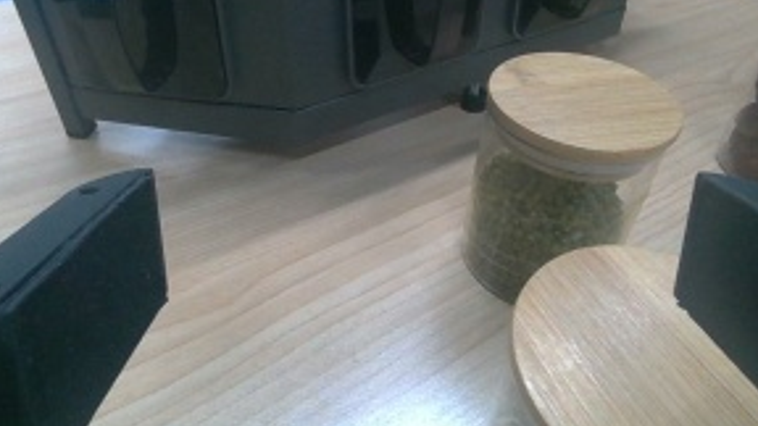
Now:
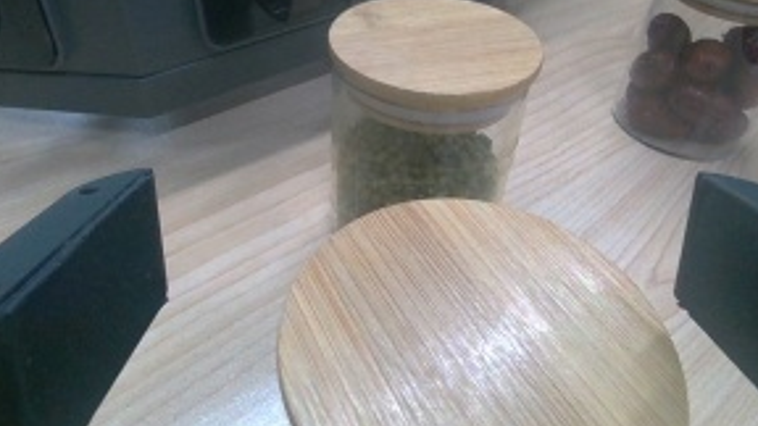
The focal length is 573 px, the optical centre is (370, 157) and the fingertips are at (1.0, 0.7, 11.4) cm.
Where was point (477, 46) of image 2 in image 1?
[622, 104]
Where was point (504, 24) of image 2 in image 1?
[642, 85]
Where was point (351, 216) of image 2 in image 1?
[490, 247]
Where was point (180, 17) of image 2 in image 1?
[333, 59]
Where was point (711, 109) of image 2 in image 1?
out of view
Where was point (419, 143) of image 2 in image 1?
[552, 184]
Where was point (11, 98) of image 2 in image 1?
[176, 122]
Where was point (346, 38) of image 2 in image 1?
[505, 93]
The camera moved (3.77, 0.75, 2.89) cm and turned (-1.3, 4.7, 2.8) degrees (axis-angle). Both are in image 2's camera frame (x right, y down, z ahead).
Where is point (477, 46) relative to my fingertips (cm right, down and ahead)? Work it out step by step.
Match in image 1: (622, 104)
Lens distortion: small
With the camera's turn undone = (622, 104) rotated by (1.3, -4.7, -2.8) degrees = (565, 82)
Shift in x = 565 − 477 = 88 px
Pixels from centre = 565 − 370 = 195 px
Depth = (focal length × move right − pixels from centre × move ahead) / shift = (573 × 3.77 − 195 × 2.89) / 88 = (2160.21 − 563.55) / 88 = 1596.66 / 88 = 18.1 cm
Right of the camera = (x − centre x) × depth / focal length = (477 − 370) × 18.1 / 573 = 3.4 cm
Down from the camera = (y − centre y) × depth / focal length = (46 − 157) × 18.1 / 573 = -3.5 cm
From the fingertips = (right, down, depth) − fingertips = (3.4, -3.5, 18.1) − (1.0, 0.7, 11.4) = (2.4, -4.2, 6.7) cm
If I closed now, would that point be between the fingertips? no
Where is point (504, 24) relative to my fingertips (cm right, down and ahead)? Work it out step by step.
Match in image 1: (642, 85)
Lens distortion: small
With the camera's turn undone = (642, 85) rotated by (1.3, -4.7, -2.8) degrees = (583, 63)
Shift in x = 583 − 504 = 79 px
Pixels from centre = 583 − 370 = 213 px
Depth = (focal length × move right − pixels from centre × move ahead) / shift = (573 × 3.77 − 213 × 2.89) / 79 = (2160.21 − 615.57) / 79 = 1544.64 / 79 = 19.6 cm
Right of the camera = (x − centre x) × depth / focal length = (504 − 370) × 19.6 / 573 = 4.6 cm
Down from the camera = (y − centre y) × depth / focal length = (24 − 157) × 19.6 / 573 = -4.5 cm
From the fingertips = (right, down, depth) − fingertips = (4.6, -4.5, 19.6) − (1.0, 0.7, 11.4) = (3.6, -5.2, 8.2) cm
If I closed now, would that point be between the fingertips? no
